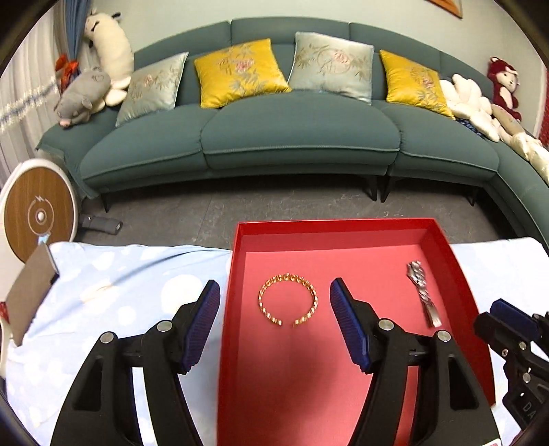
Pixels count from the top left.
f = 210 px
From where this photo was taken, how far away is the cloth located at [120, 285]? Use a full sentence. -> From where the picture was taken, the cloth located at [120, 285] is about 21.6cm away.
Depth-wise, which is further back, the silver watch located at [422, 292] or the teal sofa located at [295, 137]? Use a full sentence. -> For the silver watch located at [422, 292] versus the teal sofa located at [295, 137], the deeper object is the teal sofa.
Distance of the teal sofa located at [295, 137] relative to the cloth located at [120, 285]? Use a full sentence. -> The distance separating the cloth located at [120, 285] and the teal sofa located at [295, 137] is roughly 61.0cm.
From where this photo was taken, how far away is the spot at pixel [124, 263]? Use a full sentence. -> In this image, the depth of the spot at pixel [124, 263] is roughly 23.4cm.
